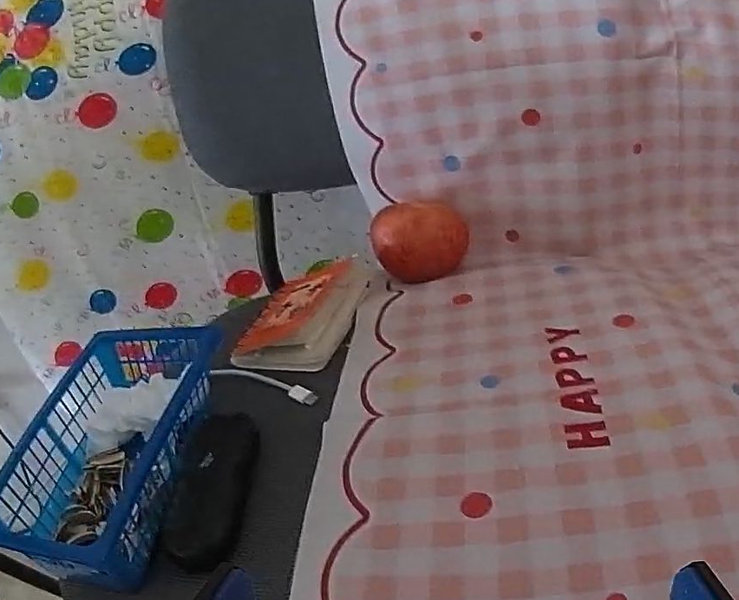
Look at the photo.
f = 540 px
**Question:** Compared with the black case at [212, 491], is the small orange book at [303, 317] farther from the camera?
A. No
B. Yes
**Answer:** B

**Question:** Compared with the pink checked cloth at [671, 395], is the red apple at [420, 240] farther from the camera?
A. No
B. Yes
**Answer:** B

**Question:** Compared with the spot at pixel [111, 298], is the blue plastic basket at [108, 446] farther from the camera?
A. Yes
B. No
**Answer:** B

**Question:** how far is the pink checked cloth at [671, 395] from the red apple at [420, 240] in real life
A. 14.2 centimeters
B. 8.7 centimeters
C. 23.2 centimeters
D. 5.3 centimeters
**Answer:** C

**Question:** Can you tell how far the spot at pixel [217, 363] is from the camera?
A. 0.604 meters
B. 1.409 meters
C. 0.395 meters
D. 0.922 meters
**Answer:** C

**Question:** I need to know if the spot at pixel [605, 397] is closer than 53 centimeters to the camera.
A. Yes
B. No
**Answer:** A

